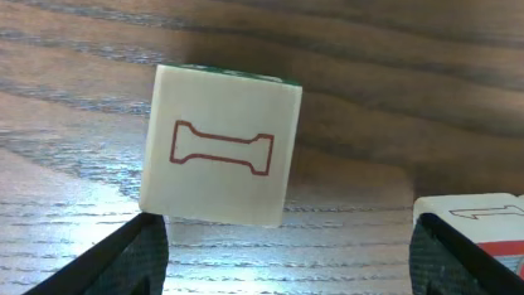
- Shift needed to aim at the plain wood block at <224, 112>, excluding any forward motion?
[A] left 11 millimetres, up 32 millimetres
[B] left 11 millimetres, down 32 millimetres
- A
